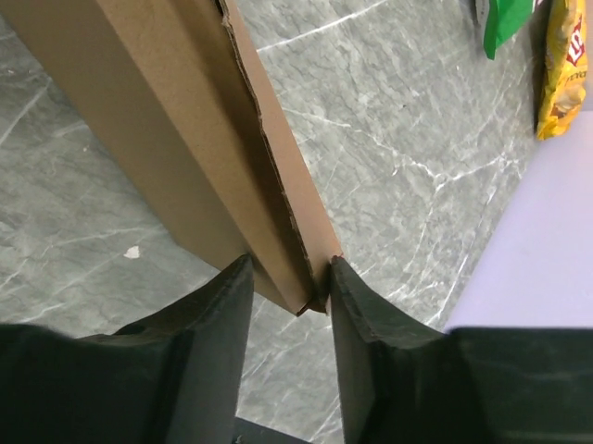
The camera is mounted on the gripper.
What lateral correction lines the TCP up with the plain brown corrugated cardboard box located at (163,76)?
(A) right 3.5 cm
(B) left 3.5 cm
B
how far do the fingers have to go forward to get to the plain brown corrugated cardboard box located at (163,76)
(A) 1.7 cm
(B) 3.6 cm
A
